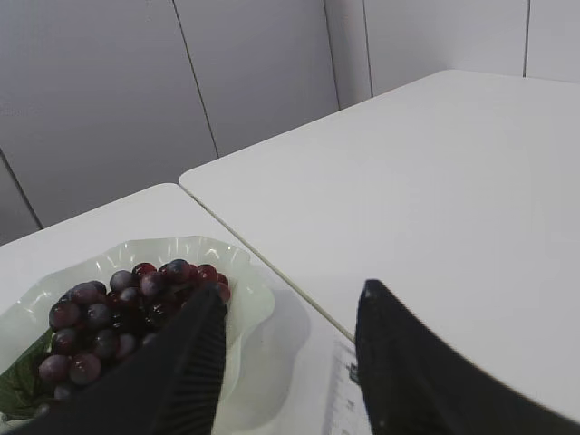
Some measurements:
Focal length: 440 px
### Which is closer to the camera if you compare the surface at 377,386 and the surface at 376,110?
The surface at 377,386

### Which is closer to the camera if you compare the surface at 140,292 and the surface at 90,263?
The surface at 140,292

### Which is closer to the camera if you compare the surface at 254,202 and the surface at 239,297?
The surface at 239,297

### Can you tell how far the surface at 459,350 is from the camera? A rough figure will do.
About 310 millimeters

### Distance, the surface at 377,386 to the surface at 376,110? A rough figure will do.
About 737 millimeters

### What's the straight distance from the surface at 239,297 over to the surface at 254,202? A rough figure will do.
About 229 millimeters

### Give an estimate of the distance between the surface at 459,350 and the surface at 140,292. A rough figure will do.
About 233 millimeters

